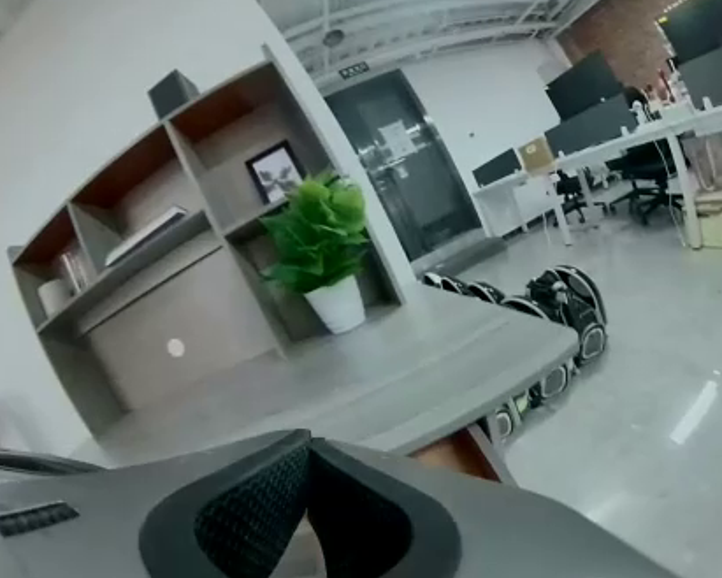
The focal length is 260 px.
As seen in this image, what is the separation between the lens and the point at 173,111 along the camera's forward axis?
420mm

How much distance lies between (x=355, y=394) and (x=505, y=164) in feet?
9.95

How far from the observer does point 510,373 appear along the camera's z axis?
20.8cm

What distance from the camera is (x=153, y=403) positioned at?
59.1 centimetres

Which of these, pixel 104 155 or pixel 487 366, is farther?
pixel 104 155

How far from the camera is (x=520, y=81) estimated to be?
3102 mm

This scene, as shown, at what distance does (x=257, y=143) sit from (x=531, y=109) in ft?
14.29

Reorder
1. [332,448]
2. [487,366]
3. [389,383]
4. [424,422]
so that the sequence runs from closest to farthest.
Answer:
1. [332,448]
2. [424,422]
3. [487,366]
4. [389,383]

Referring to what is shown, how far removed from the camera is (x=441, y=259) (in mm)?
3301

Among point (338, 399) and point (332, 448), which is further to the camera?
point (338, 399)

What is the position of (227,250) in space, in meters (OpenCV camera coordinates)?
(-0.245, -0.074, 0.449)

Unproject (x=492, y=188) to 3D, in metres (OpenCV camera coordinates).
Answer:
(1.532, -1.134, 2.893)

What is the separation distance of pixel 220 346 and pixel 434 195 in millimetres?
3187

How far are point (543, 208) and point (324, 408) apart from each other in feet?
13.19

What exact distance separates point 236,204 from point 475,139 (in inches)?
142.38

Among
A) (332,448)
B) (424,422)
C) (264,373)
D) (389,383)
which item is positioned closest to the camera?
(332,448)

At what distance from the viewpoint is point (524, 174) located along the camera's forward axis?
7.601 feet

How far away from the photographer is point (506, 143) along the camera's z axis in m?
3.20

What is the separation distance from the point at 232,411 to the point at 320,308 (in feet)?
0.79

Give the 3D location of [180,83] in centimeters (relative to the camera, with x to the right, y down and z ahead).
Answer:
(-37.0, -45.6, 40.8)

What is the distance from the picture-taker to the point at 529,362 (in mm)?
207

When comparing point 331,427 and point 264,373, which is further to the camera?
point 264,373

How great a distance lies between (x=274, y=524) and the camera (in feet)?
0.23
